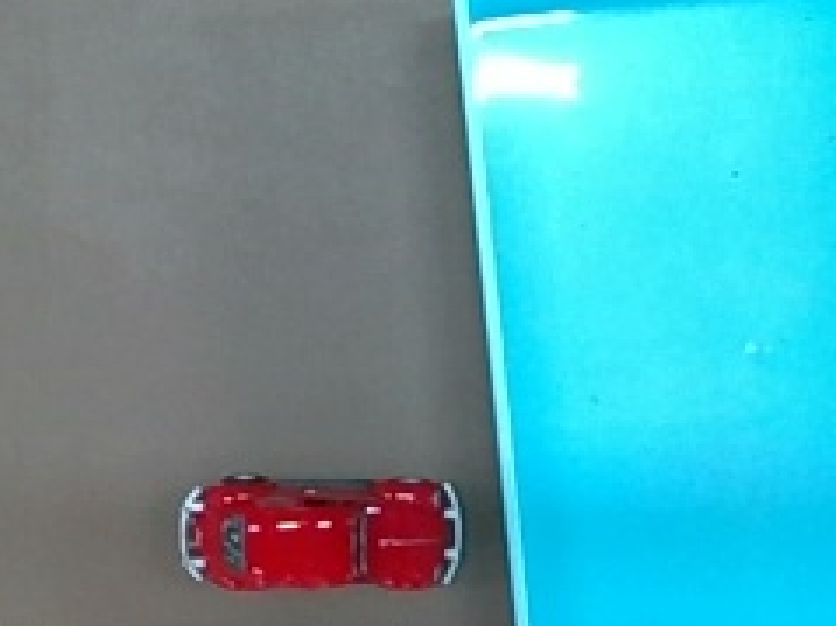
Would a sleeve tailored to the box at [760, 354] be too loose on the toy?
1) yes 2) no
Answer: 1) yes
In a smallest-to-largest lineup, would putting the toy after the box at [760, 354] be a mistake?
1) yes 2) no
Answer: 1) yes
